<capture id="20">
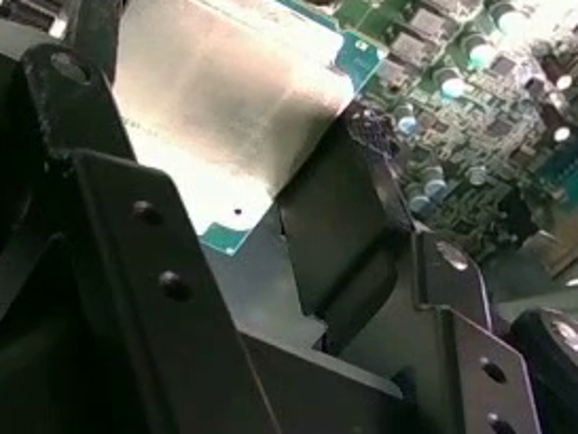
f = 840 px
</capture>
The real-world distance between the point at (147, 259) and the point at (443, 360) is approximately 1.5 in.
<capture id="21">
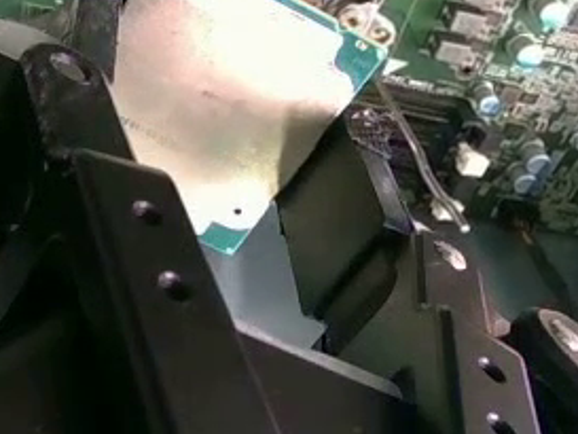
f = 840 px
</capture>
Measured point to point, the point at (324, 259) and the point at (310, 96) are 1.1 in apart.
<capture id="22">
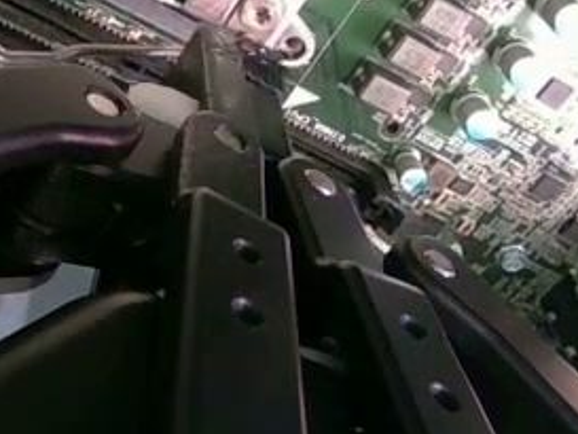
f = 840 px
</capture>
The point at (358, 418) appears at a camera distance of 3.6 in.
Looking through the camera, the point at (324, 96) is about 7.7 in away.
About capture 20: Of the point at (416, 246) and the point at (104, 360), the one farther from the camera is the point at (416, 246).
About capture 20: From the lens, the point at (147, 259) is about 3.2 in away.
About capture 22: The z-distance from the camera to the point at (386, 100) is 7.5 in.
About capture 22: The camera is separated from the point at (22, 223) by 4.1 in.
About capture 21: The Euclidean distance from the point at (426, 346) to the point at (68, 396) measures 1.8 in.
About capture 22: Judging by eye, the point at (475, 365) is 4.5 in from the camera.
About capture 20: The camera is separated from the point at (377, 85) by 11.7 in.
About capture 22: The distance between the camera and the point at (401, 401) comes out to 3.4 in.
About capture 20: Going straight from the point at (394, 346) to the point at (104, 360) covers 1.9 in.
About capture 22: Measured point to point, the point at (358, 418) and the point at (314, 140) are 4.6 in apart.
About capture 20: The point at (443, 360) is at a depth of 3.9 in.
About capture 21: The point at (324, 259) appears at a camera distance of 5.3 in.
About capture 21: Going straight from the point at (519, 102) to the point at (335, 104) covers 6.3 in.
